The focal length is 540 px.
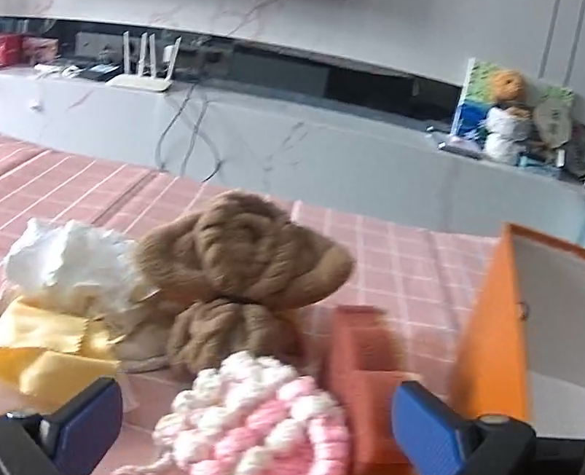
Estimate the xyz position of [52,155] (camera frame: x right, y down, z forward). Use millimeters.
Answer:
(-323, -114, 683)

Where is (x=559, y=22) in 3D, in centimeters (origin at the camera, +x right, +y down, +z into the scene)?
(91.7, -73.5, 160.2)

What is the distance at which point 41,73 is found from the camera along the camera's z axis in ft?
5.519

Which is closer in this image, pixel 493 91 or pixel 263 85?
pixel 493 91

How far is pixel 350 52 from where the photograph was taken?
175.1cm

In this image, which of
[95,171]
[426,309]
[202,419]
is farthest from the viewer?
[95,171]

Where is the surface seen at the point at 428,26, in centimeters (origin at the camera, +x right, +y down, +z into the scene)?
(45.8, -70.0, 168.1)

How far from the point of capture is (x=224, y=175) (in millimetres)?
1694

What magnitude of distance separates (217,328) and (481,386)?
0.154 m

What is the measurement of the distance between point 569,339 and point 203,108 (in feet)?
4.595

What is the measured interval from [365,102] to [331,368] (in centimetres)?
160.8

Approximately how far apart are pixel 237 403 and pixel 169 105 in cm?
148.7

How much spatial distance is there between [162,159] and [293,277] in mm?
1429

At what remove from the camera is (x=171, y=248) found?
341 millimetres

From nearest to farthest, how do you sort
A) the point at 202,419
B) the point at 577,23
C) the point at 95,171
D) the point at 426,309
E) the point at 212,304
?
the point at 202,419
the point at 212,304
the point at 426,309
the point at 95,171
the point at 577,23

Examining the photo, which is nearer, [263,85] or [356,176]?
[356,176]

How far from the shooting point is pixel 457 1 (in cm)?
163.4

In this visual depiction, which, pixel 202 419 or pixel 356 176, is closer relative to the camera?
pixel 202 419

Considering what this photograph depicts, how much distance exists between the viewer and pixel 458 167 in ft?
5.219

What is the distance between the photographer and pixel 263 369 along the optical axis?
0.286 m

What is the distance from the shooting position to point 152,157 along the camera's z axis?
66.74 inches

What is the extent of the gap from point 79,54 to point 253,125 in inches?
31.58

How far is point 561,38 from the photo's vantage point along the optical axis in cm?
162.1
